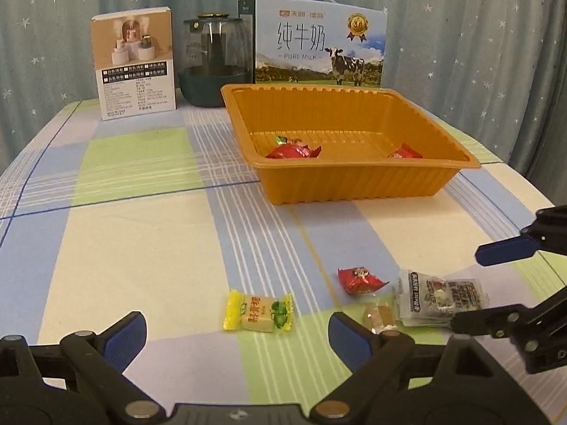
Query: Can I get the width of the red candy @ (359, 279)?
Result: 2.0 cm
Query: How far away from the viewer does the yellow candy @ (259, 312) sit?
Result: 21.1 cm
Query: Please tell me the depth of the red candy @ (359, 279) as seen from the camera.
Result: 22.2 cm
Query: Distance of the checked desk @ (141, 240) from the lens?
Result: 28.1 cm
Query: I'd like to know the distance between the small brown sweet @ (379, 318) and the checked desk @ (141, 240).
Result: 20.6 cm
